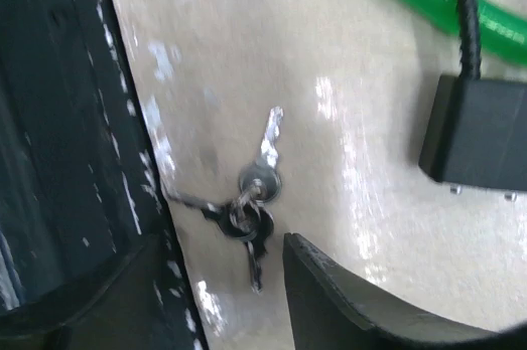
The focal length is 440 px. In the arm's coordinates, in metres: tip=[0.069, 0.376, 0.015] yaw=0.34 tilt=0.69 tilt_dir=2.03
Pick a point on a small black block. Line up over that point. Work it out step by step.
Small black block: pixel (497, 127)
Spot straight below the gripper: (221, 242)
Error right in the image: about 0.079 m
Error up in the image: about 0.041 m
Image right, in the arm's axes = (cos(yaw), sin(yaw)) = (cos(0.34), sin(0.34)) = (0.943, 0.333)
Image up, in the arm's axes = (-sin(yaw), cos(yaw)) = (-0.333, 0.943)
Move = error right * image right + error up * image up = 0.079 * (0.943, 0.333) + 0.041 * (-0.333, 0.943) = (0.061, 0.065) m
New position = tip + move = (0.069, 0.376) + (0.061, 0.065) = (0.130, 0.441) m
Length of the move = sqrt(0.061^2 + 0.065^2) = 0.089 m
Lined up before moving (within 0.02 m)? 0.089 >= 0.02, so no
